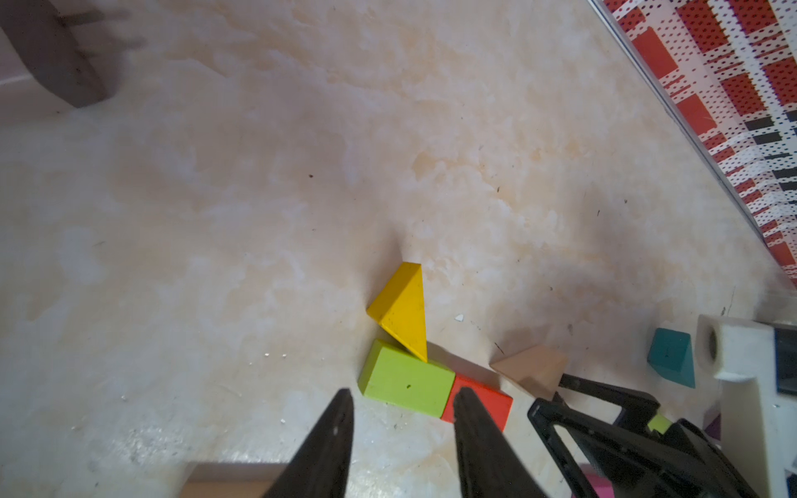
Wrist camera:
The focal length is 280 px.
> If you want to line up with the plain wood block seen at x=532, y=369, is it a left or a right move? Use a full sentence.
To grasp the plain wood block seen at x=532, y=369, the jaws have to slide right.
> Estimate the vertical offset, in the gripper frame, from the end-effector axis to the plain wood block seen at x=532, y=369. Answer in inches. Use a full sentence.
In the gripper frame, the vertical correction needed to align with the plain wood block seen at x=532, y=369 is 3.4 inches down.
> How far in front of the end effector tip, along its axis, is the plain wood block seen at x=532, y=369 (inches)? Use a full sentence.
The forward distance from the fingertips along the tool axis to the plain wood block seen at x=532, y=369 is 3.5 inches.
